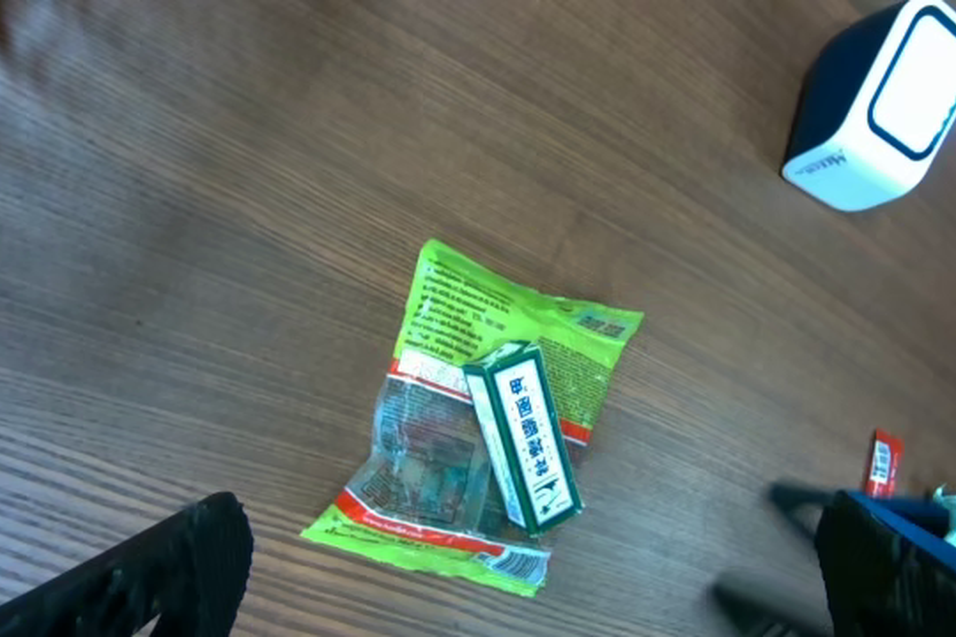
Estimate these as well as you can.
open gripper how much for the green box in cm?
3.7cm

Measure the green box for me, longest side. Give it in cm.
9.6cm

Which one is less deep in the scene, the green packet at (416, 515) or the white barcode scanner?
the green packet

